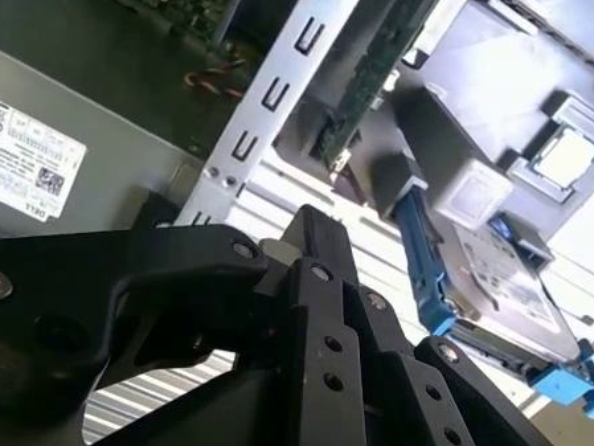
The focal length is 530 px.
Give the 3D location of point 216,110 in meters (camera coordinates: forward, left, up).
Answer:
(0.266, 0.040, 0.056)

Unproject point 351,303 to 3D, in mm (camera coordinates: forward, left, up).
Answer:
(121, -13, -19)

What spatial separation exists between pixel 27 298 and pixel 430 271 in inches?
8.85

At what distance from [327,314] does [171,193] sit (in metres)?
0.131

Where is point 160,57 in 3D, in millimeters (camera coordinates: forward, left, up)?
(284, 73, 88)

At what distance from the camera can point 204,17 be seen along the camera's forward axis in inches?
12.60

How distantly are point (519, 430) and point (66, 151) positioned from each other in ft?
0.618

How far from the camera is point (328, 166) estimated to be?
29.1 centimetres

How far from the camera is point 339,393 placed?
0.078 metres

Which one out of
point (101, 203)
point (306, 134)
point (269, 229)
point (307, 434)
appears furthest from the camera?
point (269, 229)

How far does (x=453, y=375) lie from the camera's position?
10.6 centimetres

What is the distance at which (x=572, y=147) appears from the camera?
348mm

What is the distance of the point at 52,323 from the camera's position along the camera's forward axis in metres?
0.071

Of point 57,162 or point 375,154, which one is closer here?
point 57,162

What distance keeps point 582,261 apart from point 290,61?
34.2cm

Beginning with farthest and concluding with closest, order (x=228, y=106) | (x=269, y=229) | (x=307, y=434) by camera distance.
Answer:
(x=269, y=229) → (x=228, y=106) → (x=307, y=434)

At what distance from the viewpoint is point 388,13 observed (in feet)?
1.014

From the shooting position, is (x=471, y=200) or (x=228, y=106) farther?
(x=228, y=106)

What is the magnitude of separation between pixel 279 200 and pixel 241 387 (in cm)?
31.3

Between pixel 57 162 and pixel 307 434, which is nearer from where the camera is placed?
pixel 307 434

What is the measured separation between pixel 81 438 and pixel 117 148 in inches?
6.20

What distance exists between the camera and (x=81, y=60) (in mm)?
225

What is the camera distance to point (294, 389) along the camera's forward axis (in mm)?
76
